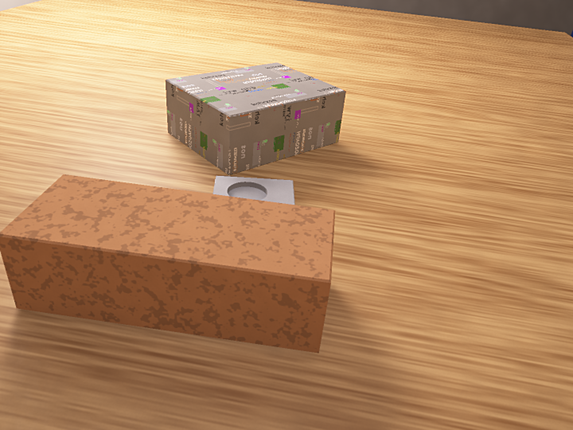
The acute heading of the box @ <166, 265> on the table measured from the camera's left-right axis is 7°.
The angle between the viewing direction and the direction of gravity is 58°.
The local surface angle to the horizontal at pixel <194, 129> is 90°.
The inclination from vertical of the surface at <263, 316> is 0°.
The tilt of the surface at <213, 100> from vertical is 89°.
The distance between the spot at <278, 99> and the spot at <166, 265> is 7 inches.
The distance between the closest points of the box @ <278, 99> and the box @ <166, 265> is 4 inches.
